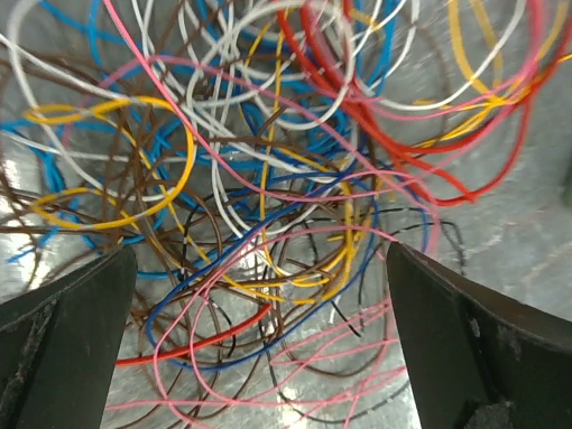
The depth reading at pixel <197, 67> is 176 mm.
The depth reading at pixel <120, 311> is 133 mm.
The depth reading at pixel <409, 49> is 218 mm.
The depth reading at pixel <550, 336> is 75 mm.
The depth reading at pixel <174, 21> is 178 mm.
